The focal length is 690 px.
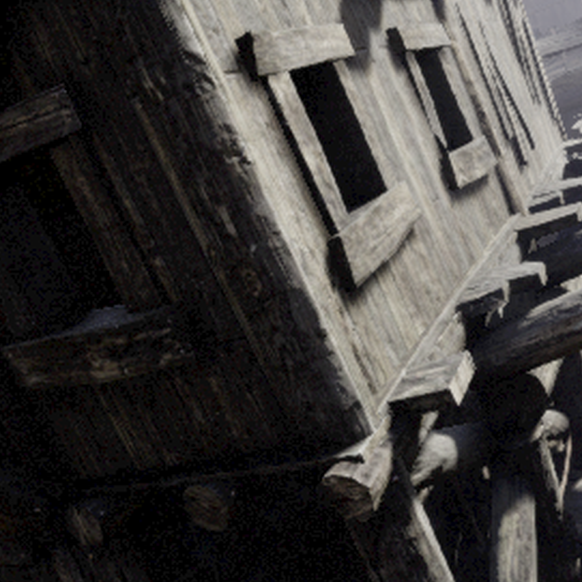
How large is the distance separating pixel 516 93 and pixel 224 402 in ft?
22.4

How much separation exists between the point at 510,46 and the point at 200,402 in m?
7.61

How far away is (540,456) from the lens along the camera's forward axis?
5.27 metres

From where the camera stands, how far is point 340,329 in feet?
12.0

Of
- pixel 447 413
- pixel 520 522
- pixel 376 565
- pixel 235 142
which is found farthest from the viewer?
pixel 447 413

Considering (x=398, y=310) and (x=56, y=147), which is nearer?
(x=56, y=147)

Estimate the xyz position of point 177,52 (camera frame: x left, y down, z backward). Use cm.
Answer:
(51, -107, -329)

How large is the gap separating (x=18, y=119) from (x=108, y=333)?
119 cm

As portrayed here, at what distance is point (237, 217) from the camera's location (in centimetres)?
339

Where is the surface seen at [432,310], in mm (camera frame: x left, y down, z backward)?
(-1022, 155, -4841)

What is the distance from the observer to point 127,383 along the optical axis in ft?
13.5

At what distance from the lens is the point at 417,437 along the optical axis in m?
3.97

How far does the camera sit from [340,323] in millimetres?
3778

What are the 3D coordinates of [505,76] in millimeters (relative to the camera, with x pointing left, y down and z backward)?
(-2624, -2557, -8405)

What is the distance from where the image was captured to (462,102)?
22.3 feet

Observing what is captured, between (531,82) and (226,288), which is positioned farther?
(531,82)

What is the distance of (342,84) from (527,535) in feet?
11.6

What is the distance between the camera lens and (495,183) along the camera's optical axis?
23.4 ft

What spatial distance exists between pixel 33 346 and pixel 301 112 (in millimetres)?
2103

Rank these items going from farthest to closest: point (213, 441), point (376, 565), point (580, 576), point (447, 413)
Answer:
point (447, 413) > point (580, 576) > point (213, 441) > point (376, 565)

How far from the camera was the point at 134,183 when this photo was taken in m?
3.62

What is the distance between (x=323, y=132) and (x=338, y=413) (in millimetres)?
2136

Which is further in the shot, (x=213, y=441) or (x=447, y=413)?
(x=447, y=413)
